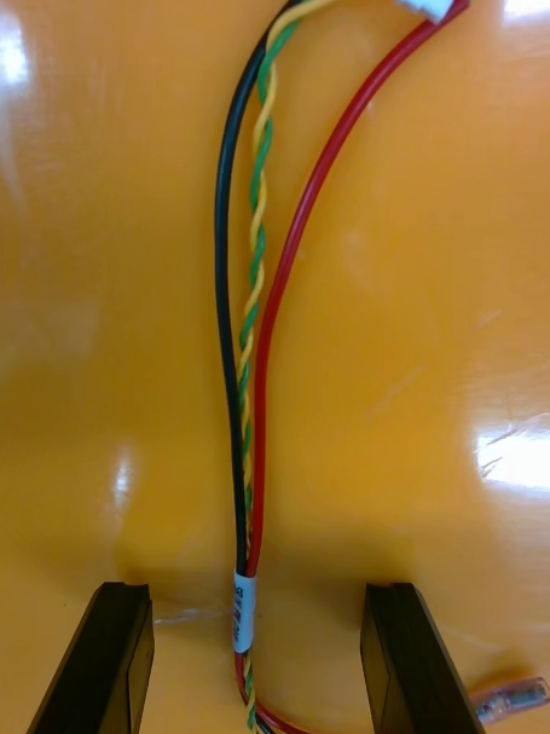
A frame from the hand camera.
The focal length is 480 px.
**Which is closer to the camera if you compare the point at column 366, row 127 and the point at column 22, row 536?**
The point at column 366, row 127, by the look of it.

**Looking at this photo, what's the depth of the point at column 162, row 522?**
The camera is 0.094 meters from the point at column 162, row 522.

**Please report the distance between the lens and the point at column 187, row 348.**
Maybe 0.078 meters.

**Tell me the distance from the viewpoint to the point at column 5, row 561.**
I'd estimate 0.101 meters.

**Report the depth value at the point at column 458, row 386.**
0.078 meters, roughly.

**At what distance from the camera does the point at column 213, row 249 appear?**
Somewhere near 0.070 meters.

